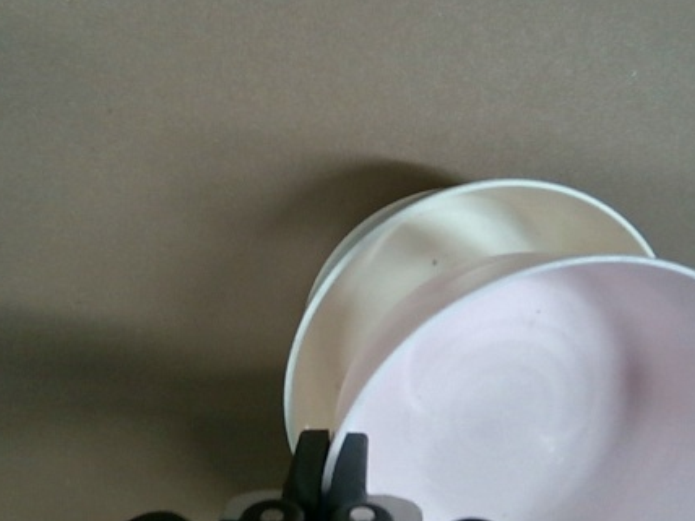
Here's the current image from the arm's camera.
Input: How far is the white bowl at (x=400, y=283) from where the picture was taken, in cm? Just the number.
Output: 19.8
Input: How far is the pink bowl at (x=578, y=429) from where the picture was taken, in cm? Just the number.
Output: 18.9
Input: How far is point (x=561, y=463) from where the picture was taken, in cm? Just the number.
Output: 19.1
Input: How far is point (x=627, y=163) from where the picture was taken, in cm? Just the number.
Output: 21.3
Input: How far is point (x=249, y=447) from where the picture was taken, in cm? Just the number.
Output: 21.6
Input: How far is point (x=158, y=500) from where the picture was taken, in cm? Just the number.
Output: 21.6
